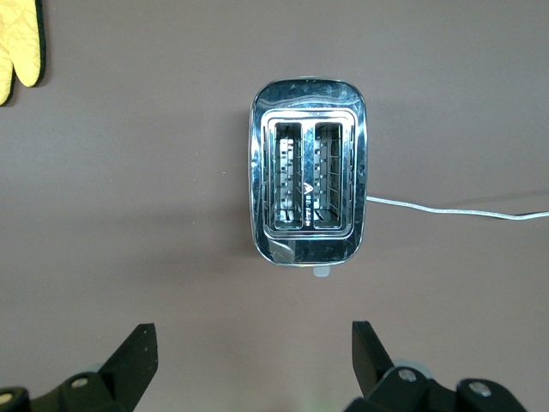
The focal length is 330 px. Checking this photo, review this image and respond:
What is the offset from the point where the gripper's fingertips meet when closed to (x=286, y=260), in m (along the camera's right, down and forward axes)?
(0.024, 0.012, 0.286)

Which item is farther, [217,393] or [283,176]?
[217,393]

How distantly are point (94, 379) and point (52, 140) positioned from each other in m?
0.630

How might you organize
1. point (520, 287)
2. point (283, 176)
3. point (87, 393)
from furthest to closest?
1. point (520, 287)
2. point (283, 176)
3. point (87, 393)

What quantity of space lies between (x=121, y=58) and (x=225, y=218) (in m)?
0.337

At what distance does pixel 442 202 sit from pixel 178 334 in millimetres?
570

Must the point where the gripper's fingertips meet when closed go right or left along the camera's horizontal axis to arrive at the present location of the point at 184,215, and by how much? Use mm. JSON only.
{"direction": "left", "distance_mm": 161}

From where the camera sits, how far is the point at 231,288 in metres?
0.644

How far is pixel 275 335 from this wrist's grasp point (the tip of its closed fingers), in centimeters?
53.2

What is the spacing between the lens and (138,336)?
0.142 m

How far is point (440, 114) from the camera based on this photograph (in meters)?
0.594

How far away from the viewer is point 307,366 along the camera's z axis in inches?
26.33

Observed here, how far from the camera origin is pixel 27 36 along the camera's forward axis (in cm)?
56.0

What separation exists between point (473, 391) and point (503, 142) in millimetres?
643

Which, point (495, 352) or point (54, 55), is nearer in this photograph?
point (54, 55)

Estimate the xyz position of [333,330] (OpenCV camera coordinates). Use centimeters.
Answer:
(11.2, 24.3, 65.7)

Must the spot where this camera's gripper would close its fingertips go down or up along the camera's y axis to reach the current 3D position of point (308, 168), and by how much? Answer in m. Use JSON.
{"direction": "up", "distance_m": 0.111}

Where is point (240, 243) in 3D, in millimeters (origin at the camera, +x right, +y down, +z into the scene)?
(-68, 68, 631)

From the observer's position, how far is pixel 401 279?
2.101 feet

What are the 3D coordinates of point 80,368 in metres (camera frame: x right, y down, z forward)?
(-0.401, 0.329, 0.670)

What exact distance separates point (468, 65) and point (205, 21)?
0.469 m

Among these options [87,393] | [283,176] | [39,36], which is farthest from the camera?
[39,36]

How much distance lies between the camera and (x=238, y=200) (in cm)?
61.9

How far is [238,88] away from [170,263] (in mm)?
351

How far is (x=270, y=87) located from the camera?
41.4cm

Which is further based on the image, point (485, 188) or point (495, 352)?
point (495, 352)

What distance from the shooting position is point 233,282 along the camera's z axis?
643 mm
